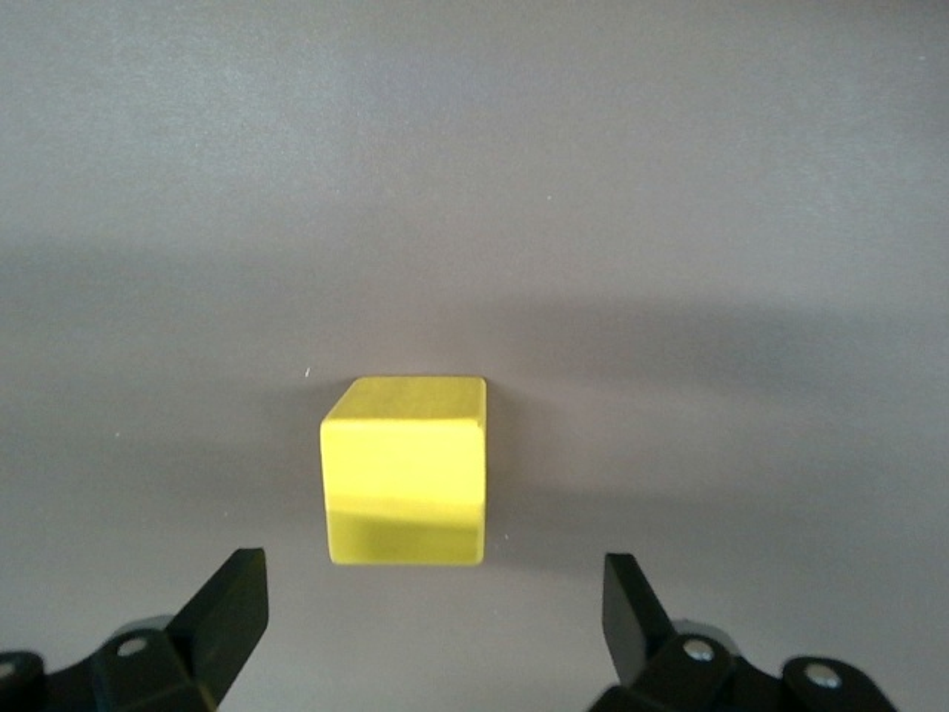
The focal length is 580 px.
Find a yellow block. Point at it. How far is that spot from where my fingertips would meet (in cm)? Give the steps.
Where the fingertips would meet: pixel (440, 567), depth ≈ 16.4 cm
Yellow block: pixel (404, 436), depth ≈ 17.4 cm
Ahead = object depth - fingertip depth = 17.4 - 16.4 = 1.0 cm
Right of the fingertips ≈ -1.2 cm
Down from the fingertips ≈ -3.6 cm
Total distance = sqrt(ahead^2 + right^2 + down^2) = sqrt(1.0^2 + (-1.2)^2 + (-3.6)^2) = 3.9 cm
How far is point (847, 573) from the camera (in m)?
0.233
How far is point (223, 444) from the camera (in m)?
0.228
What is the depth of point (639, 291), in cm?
20.8
